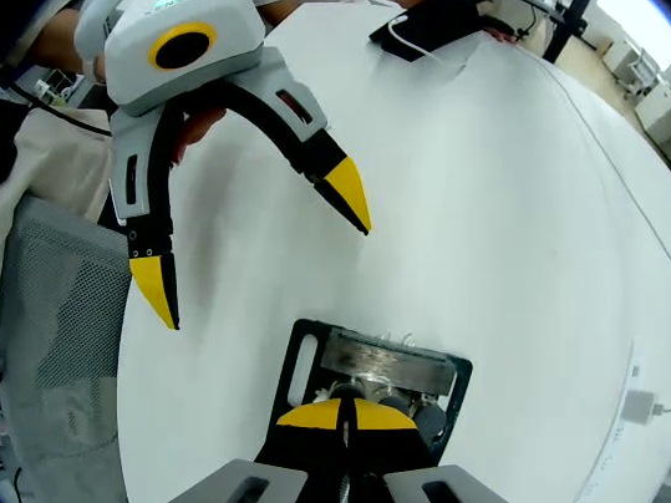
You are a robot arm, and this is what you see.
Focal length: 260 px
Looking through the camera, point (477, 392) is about 16.4 cm away.
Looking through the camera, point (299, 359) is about 18.1 cm away.
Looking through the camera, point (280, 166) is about 22.5 cm away.
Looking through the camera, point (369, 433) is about 7.3 cm away.
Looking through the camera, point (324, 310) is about 19.0 cm away.
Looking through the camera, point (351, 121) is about 23.3 cm away.
